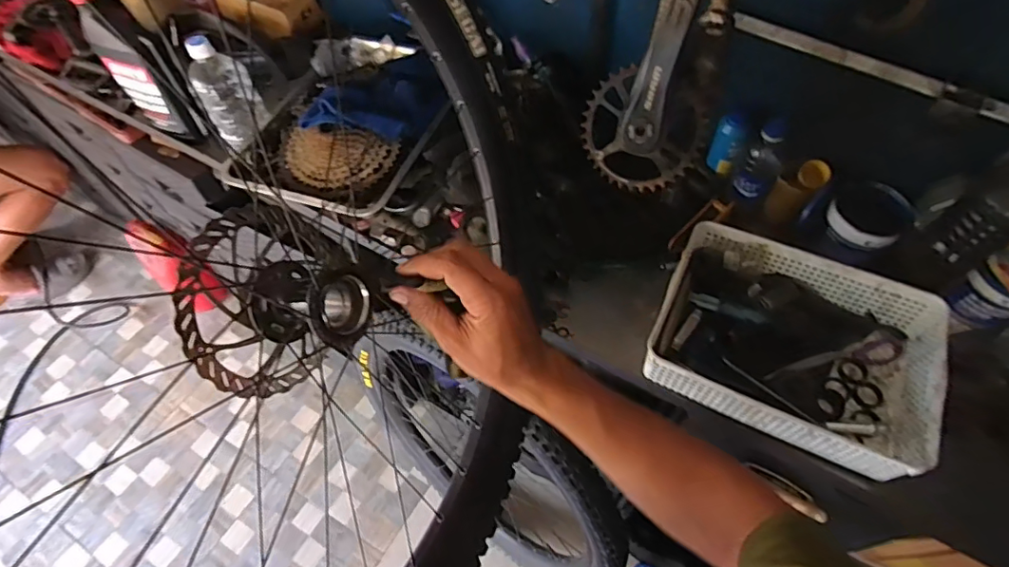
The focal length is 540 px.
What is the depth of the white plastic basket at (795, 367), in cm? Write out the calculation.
Endpoints: (660, 307), (945, 401)
Real size ≈ 39.5 cm
Size in pixels = √((945 − 660)² + (401 − 307)²) = 300 px
Depth = focal length × real size / size in pixels = 540 × 39.5 / 300 = 71.1 cm
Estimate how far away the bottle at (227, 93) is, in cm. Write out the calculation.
Endpoints: (189, 35), (251, 143)
Real size ≈ 19.9 cm
Size in pixels = √((251 − 189)² + (143 − 35)²) = 125 px
Depth = focal length × real size / size in pixels = 540 × 19.9 / 125 = 86.0 cm
